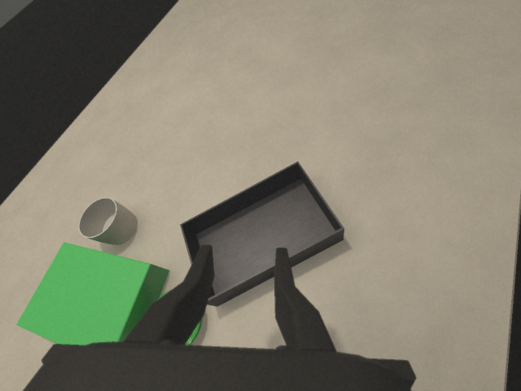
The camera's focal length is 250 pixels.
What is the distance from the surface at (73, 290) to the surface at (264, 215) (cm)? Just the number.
19.9
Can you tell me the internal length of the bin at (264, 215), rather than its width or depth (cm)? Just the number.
12.8
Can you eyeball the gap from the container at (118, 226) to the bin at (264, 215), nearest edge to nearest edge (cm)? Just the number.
7.7
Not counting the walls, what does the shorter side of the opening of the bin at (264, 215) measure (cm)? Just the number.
7.6
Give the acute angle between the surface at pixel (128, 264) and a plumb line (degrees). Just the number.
90
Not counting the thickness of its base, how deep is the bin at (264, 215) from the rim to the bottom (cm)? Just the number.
3.0
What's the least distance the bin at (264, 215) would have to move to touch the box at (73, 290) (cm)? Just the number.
3.7
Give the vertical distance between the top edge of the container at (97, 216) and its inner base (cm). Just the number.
2.9
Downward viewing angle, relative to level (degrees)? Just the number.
59
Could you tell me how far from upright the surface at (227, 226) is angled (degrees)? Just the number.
90
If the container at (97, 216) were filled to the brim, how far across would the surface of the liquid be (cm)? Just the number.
4.5
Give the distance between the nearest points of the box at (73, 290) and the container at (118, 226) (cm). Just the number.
0.9
